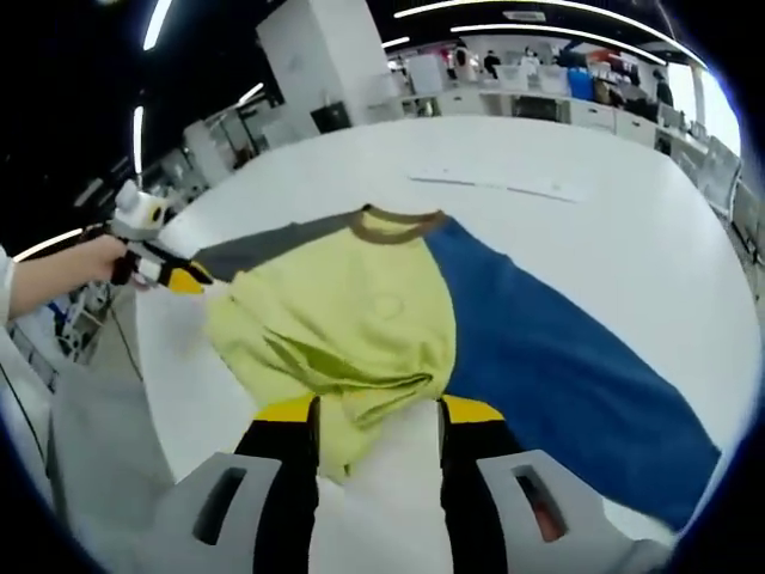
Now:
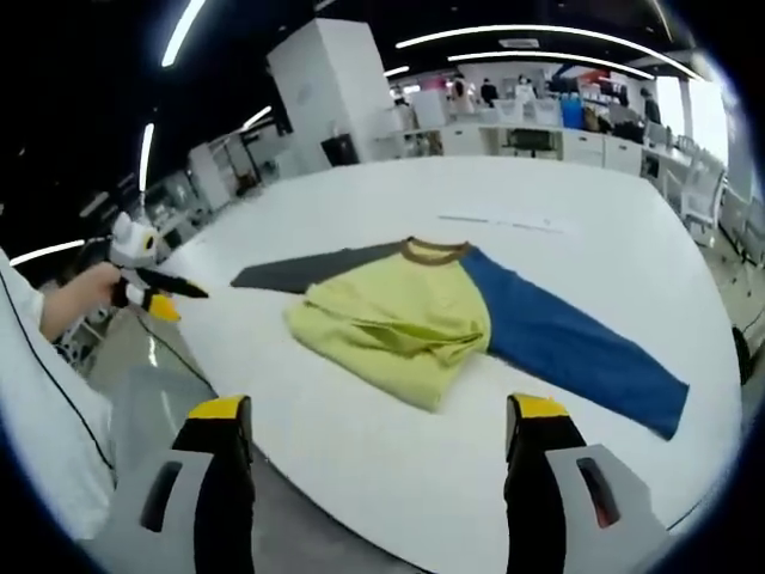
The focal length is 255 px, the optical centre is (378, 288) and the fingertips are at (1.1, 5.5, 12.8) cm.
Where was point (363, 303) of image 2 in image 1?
[276, 303]
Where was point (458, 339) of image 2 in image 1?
[388, 381]
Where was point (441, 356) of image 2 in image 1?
[352, 411]
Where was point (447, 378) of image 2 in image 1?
[360, 443]
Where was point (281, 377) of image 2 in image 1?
[192, 393]
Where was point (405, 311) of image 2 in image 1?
[330, 318]
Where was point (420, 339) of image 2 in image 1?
[325, 375]
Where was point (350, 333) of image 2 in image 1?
[254, 345]
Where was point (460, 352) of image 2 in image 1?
[386, 406]
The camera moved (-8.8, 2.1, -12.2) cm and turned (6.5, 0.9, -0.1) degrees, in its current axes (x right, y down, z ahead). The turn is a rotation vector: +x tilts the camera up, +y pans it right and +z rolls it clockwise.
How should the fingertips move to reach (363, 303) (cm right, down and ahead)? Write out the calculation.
Same point in image 1: (276, 303)
Lens distortion: small
Corrected for the turn = (276, 303) rotated by (-6.5, -0.9, 0.1) degrees = (270, 332)
Disparity in x = 270 - 363 = -93 px
Pixels from centre = 270 - 378 = -108 px
Depth = (focal length · move right - pixels from centre · move ahead) / disparity = (255 · (-8.8) - (-108) · (-12.2)) / (-93) = (-2244 - 1317.6) / (-93) = -3561.6 / (-93) = 38.3 cm
Right of the camera ≈ -2.1 cm
Down from the camera ≈ 2.2 cm
From the fingertips = (right, down, depth) - fingertips = (-2.1, 2.2, 38.3) - (1.1, 5.5, 12.8) = (-3.2, -3.3, 25.5) cm
Between the fingers? no
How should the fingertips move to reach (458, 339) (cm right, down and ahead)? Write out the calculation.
Same point in image 1: (388, 381)
Lens distortion: small
Corrected for the turn = (388, 381) rotated by (-6.5, -0.9, 0.1) degrees = (384, 415)
Disparity in y = 415 - 339 = 76 px
Pixels from centre = 415 - 288 = 127 px
Depth = (focal length · move down - pixels from centre · move ahead) / disparity = (255 · 2.1 - 127 · (-12.2)) / 76 = (535.5 - (-1549.4)) / 76 = 2084.9 / 76 = 27.4 cm
Right of the camera ≈ 9.1 cm
Down from the camera ≈ 5.7 cm
From the fingertips = (right, down, depth) - fingertips = (9.1, 5.7, 27.4) - (1.1, 5.5, 12.8) = (8.0, 0.2, 14.6) cm
Between the fingers? no
